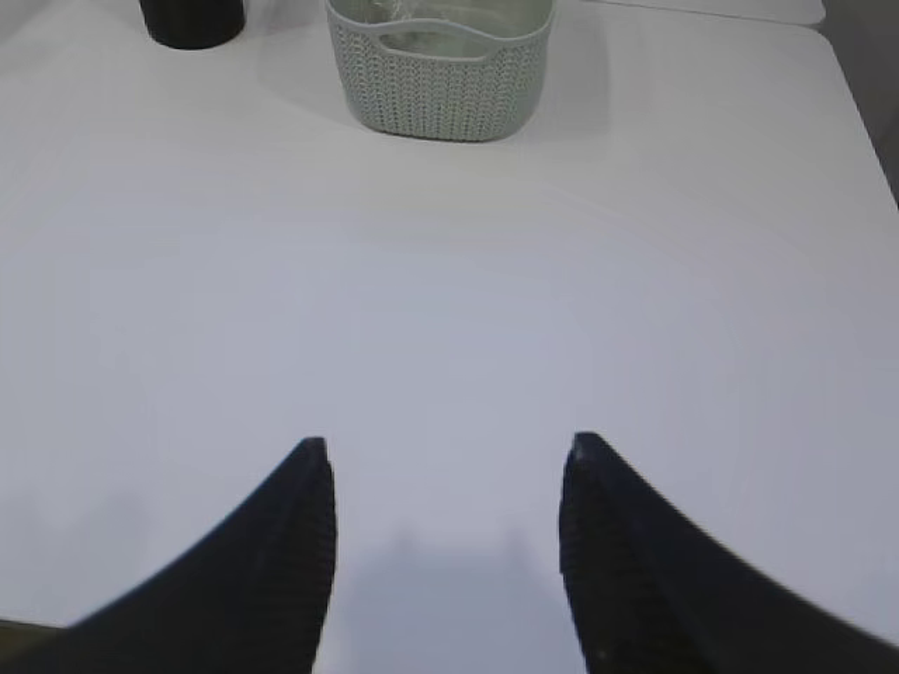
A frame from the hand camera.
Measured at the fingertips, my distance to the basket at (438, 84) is 37.9 cm.
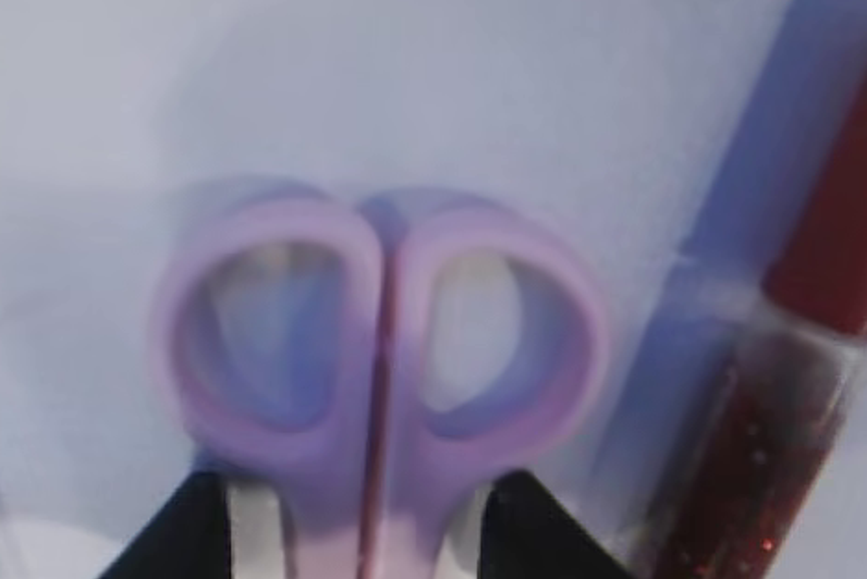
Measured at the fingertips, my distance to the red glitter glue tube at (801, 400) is 5.6 cm.
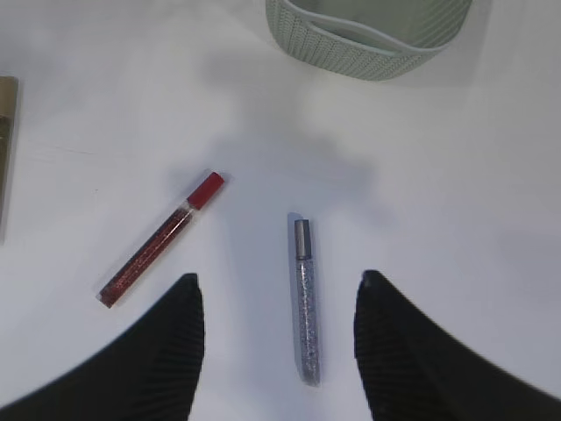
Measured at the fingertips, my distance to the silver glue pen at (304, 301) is 23.2 cm.
